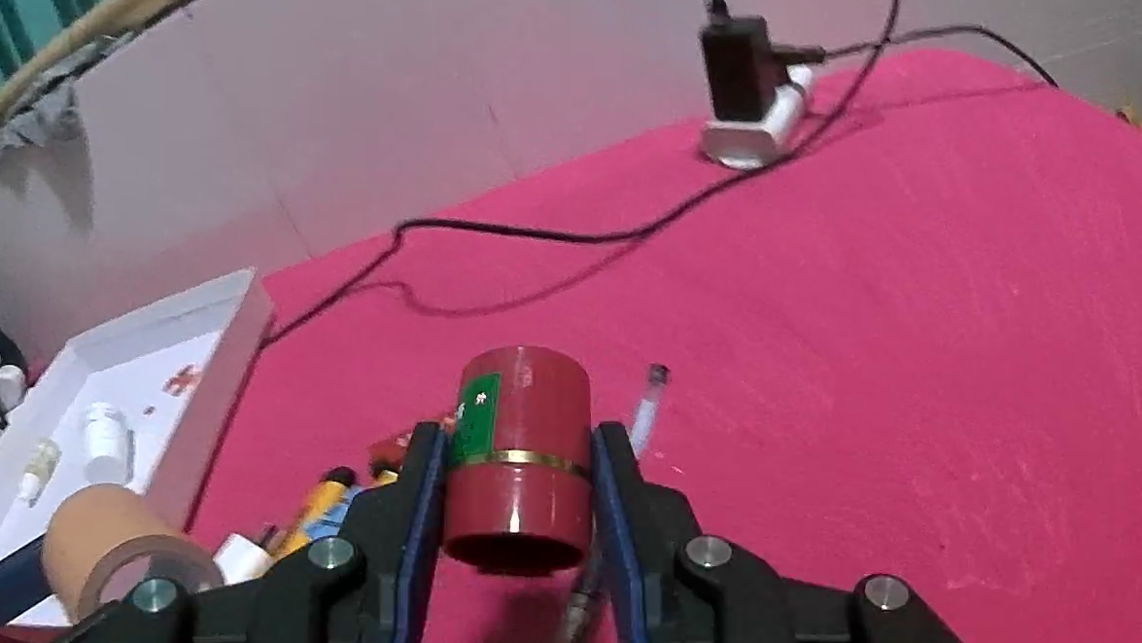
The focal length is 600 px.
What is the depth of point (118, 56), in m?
0.398
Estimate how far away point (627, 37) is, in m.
0.444
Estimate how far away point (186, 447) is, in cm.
29.1
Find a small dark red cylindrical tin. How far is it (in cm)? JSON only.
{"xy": [515, 514], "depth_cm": 10.0}
